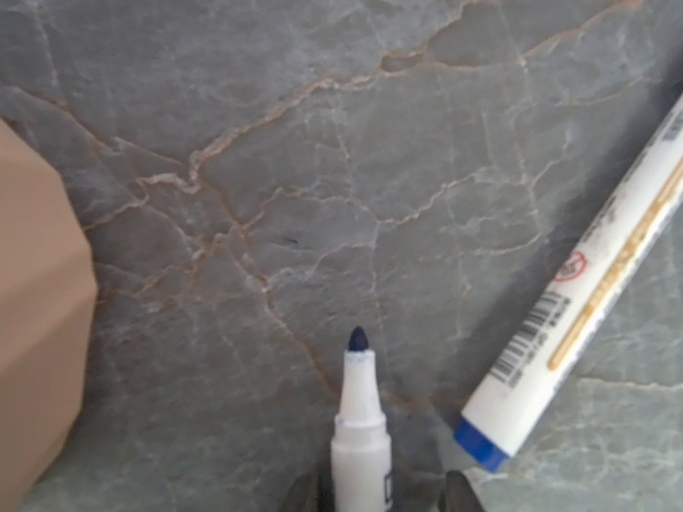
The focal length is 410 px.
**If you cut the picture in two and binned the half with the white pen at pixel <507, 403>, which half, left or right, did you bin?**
Right

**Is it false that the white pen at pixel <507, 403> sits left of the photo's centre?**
Yes

